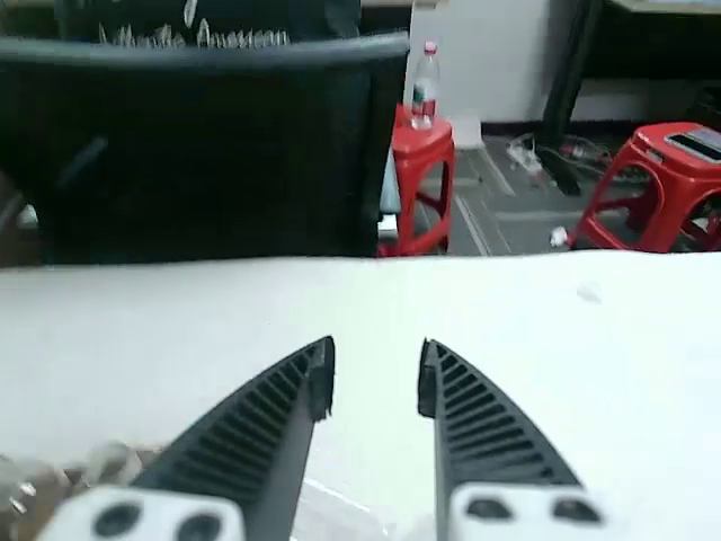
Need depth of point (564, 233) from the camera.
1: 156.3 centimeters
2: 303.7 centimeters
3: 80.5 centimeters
1
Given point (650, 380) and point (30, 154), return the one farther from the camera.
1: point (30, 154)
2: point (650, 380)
1
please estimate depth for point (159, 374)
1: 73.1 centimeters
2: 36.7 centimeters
2
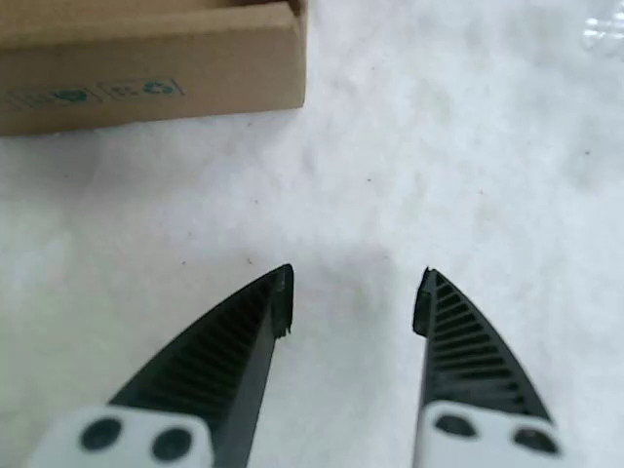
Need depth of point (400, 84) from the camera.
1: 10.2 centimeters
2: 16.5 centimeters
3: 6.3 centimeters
2
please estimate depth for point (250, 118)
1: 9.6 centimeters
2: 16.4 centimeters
2
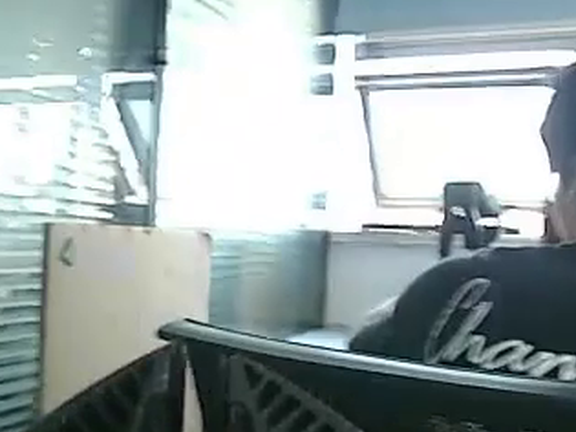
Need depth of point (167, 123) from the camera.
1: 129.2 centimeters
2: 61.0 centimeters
1
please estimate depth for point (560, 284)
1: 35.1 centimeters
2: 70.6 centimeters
2
